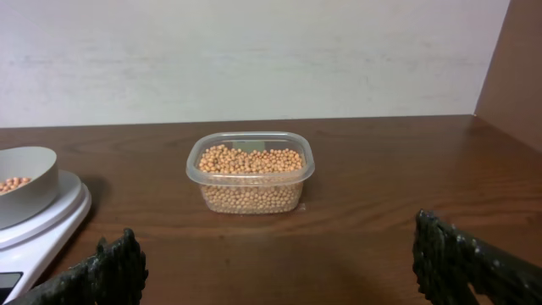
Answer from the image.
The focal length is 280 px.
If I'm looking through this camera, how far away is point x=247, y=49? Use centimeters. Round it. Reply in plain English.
The z-distance from the camera to point x=247, y=49 is 56 centimeters.
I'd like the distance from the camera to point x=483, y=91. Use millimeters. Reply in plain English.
The z-distance from the camera to point x=483, y=91 is 620 millimeters.
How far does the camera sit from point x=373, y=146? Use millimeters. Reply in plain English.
The distance from the camera to point x=373, y=146 is 527 millimeters.
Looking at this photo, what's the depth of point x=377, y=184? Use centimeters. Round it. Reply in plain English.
In camera coordinates, point x=377, y=184 has a depth of 42 centimeters.
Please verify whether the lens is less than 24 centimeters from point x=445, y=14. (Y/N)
N
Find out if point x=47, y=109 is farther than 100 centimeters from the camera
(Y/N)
N
